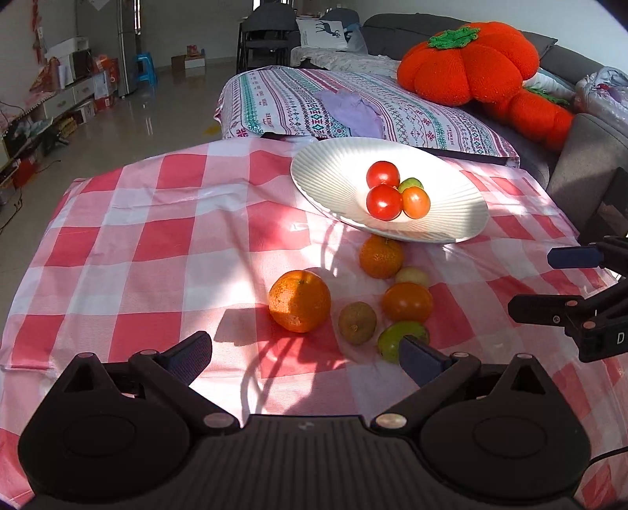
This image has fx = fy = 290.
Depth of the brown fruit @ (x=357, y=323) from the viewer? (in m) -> 0.186 m
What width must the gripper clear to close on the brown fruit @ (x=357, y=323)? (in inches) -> 1.1 in
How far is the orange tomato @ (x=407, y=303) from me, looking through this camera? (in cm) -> 19.2 cm
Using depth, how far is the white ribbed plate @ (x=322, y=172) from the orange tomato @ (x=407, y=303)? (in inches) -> 7.0 in
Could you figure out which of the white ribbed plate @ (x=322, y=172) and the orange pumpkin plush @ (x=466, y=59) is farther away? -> the orange pumpkin plush
